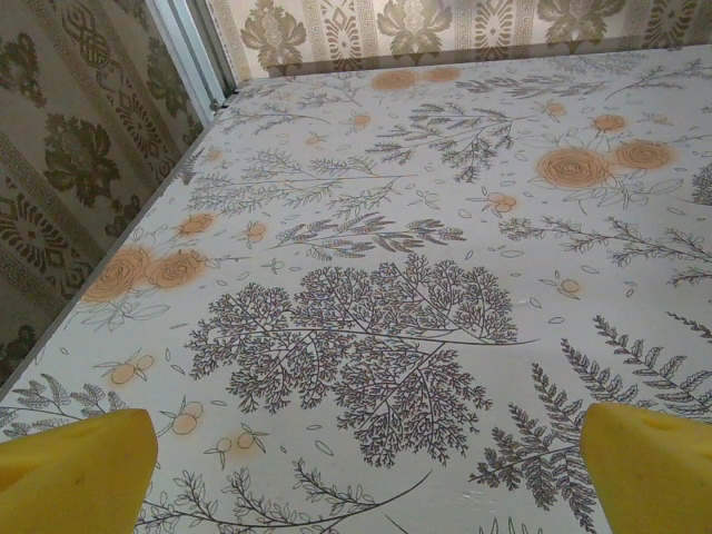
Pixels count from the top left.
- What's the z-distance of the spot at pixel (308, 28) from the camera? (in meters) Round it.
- Maybe 0.42m.
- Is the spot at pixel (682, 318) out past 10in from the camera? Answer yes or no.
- no
